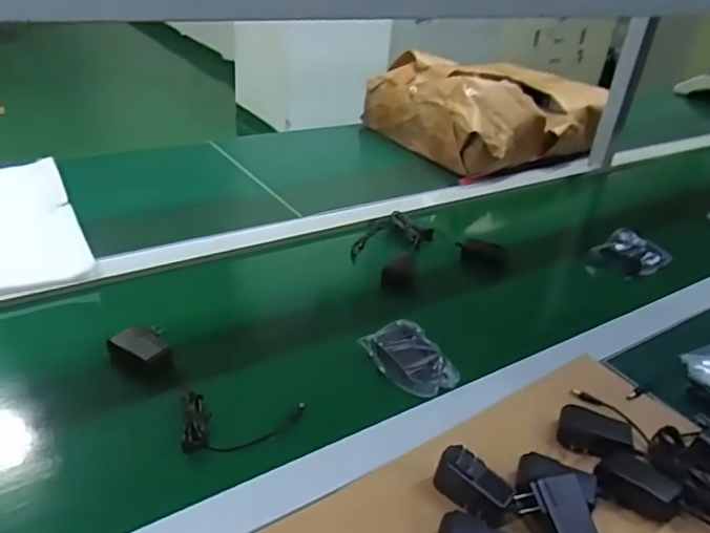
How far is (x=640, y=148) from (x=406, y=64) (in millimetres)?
1218

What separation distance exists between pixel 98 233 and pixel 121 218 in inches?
2.05

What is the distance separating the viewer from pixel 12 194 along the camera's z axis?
98.5 cm

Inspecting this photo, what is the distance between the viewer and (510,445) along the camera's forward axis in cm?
66.2

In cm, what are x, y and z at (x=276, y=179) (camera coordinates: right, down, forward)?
(-21.1, -23.3, 166.1)

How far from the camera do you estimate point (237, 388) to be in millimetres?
788

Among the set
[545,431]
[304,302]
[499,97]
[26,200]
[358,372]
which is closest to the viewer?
[545,431]

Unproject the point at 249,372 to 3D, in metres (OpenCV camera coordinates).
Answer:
(-0.136, 0.138, 0.796)

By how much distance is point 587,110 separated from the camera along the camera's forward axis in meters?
1.444

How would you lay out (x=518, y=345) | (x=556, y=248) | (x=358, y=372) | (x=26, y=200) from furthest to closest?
(x=518, y=345), (x=556, y=248), (x=26, y=200), (x=358, y=372)

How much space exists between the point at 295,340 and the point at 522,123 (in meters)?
0.786

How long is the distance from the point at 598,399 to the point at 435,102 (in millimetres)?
800

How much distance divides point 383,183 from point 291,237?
1.695ft

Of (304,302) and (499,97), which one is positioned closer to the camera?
(304,302)

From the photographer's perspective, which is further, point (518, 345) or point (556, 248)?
point (518, 345)

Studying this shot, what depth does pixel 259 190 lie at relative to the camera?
1183 mm

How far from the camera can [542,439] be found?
0.660m

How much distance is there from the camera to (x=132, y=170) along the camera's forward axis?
1196 mm

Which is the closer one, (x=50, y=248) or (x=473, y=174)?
(x=50, y=248)

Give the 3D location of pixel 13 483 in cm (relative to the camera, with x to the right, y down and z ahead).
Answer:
(-34.2, 21.7, 61.6)

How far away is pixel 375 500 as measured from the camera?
571 mm

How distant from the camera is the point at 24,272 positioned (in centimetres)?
82.5

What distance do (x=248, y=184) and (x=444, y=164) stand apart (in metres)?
0.416
